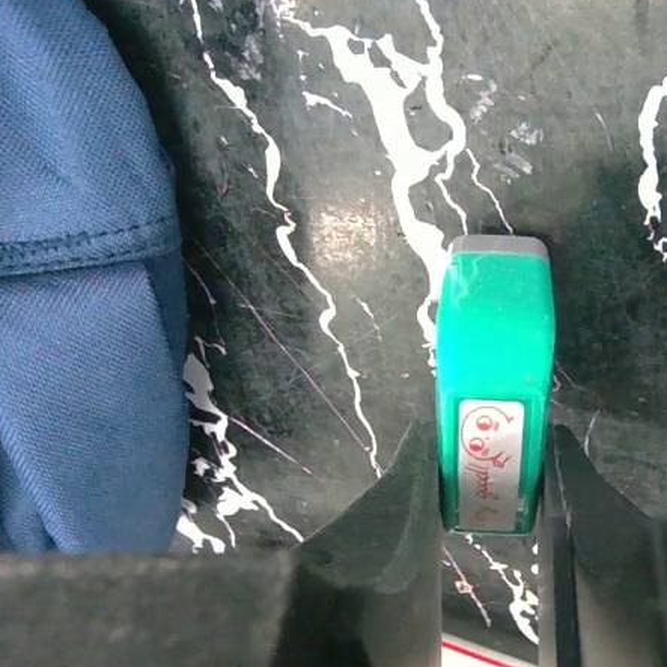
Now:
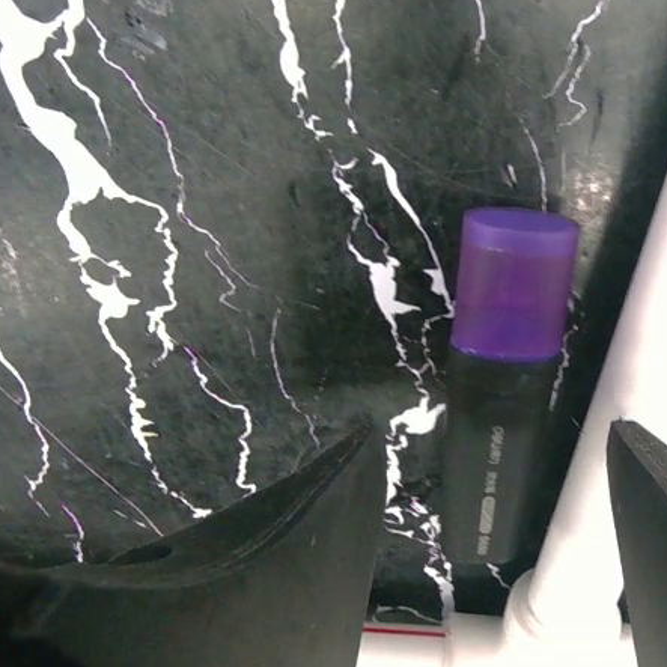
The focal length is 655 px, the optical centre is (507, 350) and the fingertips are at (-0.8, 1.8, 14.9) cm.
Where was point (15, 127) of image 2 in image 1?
[395, 236]
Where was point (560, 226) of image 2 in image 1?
out of view
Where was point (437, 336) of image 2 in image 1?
out of view
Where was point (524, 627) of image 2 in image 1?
out of view
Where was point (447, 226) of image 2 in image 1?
out of view
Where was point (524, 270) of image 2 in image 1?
out of view
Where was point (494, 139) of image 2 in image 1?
out of view
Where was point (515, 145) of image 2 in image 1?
out of view
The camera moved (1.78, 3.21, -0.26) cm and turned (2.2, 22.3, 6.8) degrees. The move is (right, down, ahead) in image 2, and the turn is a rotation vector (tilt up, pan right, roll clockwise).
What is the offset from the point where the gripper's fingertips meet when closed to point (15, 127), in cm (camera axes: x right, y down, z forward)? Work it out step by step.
Same point in image 1: (395, 236)
Lens distortion: small
Corrected for the turn = (395, 236) rotated by (-2.2, -22.3, -6.8) degrees = (86, 278)
Shift in y = 278 - 127 = 151 px
Pixels from centre = 278 - 350 = -72 px
Depth = (focal length · move down - pixels from centre · move ahead) / shift = (655 · 3.21 - (-72) · (-0.26)) / 151 = (2102.55 - 18.72) / 151 = 2083.83 / 151 = 13.8 cm
Right of the camera ≈ -10.5 cm
Down from the camera ≈ -4.8 cm
Offset = (right, down, depth) - fingertips = (-10.5, -4.8, 13.8) - (-0.8, 1.8, 14.9) = (-9.7, -6.6, -1.1) cm
Between the fingers? no
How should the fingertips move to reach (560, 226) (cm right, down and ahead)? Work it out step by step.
Same point in image 1: out of view, so can't triangulate
Depth by eye ≈ 14.4 cm
Right of the camera = (x - centre x) · depth / focal length = (560 - 507) · 14.4 / 655 = 1.2 cm
Down from the camera = (y - centre y) · depth / focal length = (226 - 350) · 14.4 / 655 = -2.7 cm
Offset = (right, down, depth) - fingertips = (1.2, -2.7, 14.4) - (-0.8, 1.8, 14.9) = (2.0, -4.5, -0.5) cm
Between the fingers? no
